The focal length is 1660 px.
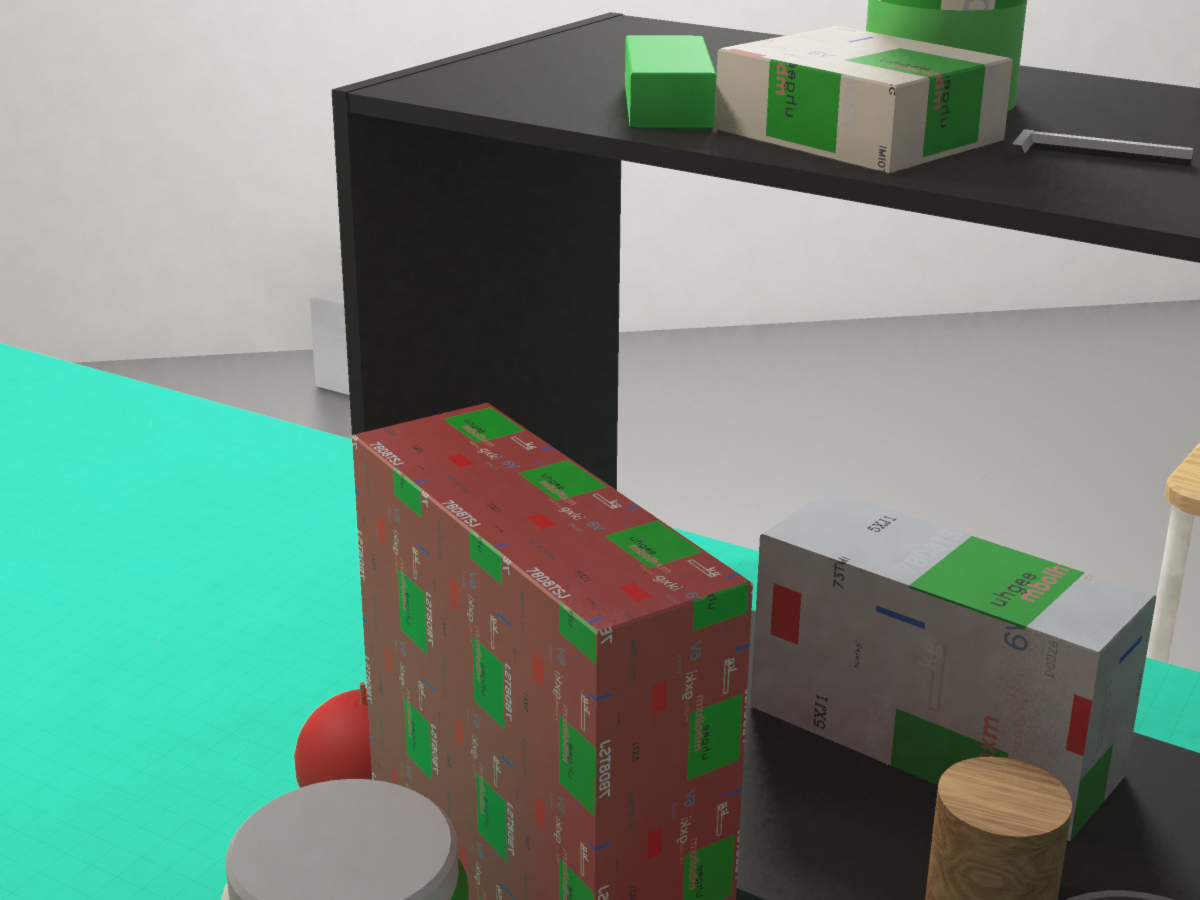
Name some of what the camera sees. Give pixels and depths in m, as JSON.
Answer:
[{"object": "box", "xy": [863, 97], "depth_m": 0.554}]

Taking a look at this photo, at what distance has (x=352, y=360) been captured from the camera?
2.326 feet

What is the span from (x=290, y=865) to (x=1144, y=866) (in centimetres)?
38.3

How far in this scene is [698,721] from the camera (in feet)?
1.728

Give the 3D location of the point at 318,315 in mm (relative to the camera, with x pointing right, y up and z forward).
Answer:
(-577, 276, 3411)

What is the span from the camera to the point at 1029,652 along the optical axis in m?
0.705

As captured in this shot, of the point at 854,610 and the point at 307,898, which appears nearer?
the point at 307,898

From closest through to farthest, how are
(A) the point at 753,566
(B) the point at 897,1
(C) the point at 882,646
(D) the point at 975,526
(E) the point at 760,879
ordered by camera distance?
(B) the point at 897,1, (E) the point at 760,879, (C) the point at 882,646, (A) the point at 753,566, (D) the point at 975,526

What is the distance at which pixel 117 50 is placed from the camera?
3.352 meters

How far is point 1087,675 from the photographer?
27.20 inches

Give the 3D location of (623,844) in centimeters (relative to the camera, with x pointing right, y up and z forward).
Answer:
(0.7, -12.5, 52.8)

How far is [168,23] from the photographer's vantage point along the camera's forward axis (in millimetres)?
3347

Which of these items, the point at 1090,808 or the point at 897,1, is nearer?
the point at 897,1

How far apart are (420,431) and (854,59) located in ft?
0.674

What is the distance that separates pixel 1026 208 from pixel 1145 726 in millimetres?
388

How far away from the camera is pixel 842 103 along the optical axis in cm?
56.2

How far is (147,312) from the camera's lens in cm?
358.8

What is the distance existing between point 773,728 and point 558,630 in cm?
31.8
